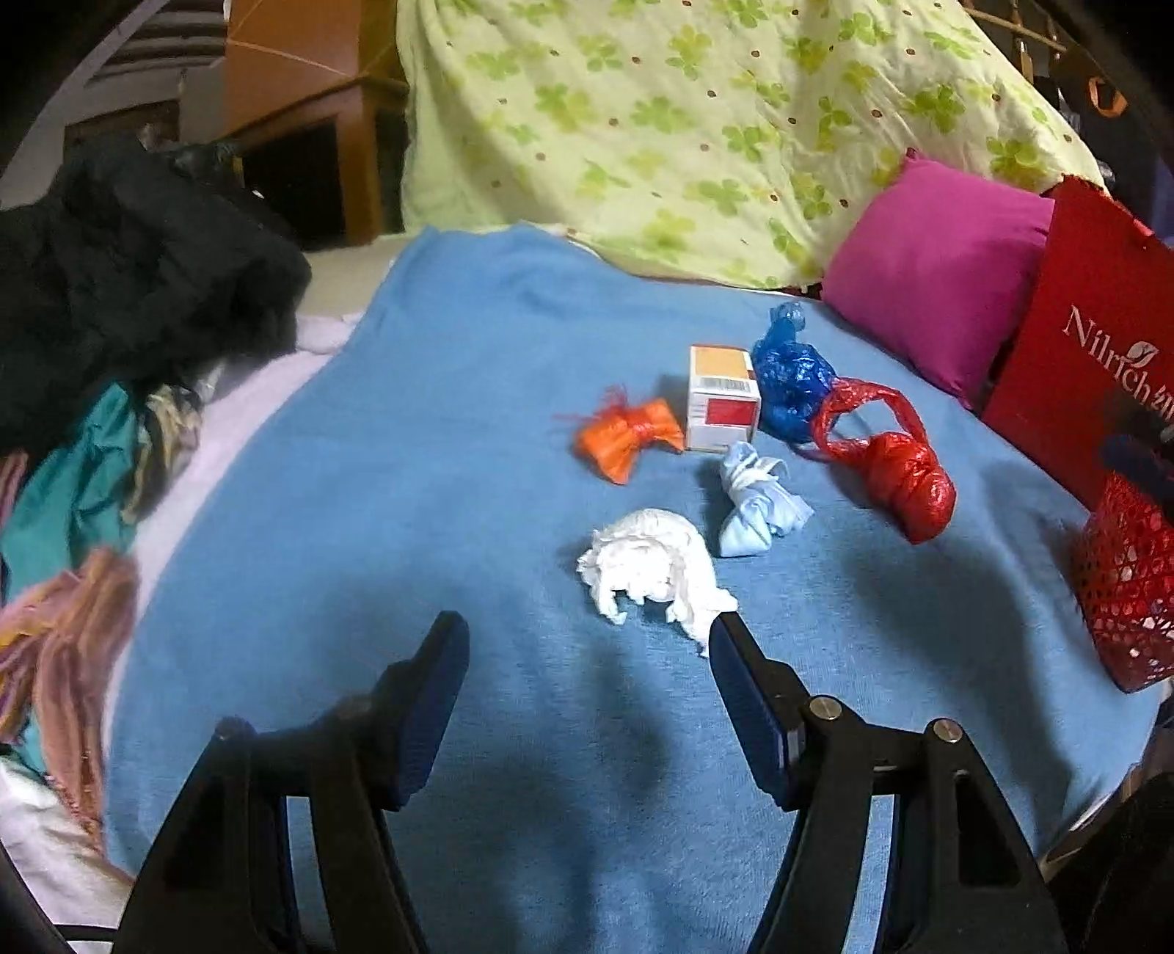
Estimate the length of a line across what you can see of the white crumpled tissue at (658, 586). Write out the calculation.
Physical span ≈ 5.5 cm
Endpoints: (604, 616), (712, 558)
Apparent span = √((712 − 604)² + (616 − 558)²) = 123 px
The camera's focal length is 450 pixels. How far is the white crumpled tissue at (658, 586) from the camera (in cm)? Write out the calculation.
Depth = focal length × physical span ÷ apparent span = 450 × 5.5 ÷ 123 = 20.1 cm
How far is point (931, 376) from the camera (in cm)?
41.7
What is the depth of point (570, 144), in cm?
69.8
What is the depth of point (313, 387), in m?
0.379
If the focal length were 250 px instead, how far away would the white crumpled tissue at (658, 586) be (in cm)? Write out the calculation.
Depth = focal length × physical span ÷ apparent span = 250 × 5.5 ÷ 123 = 11.2 cm
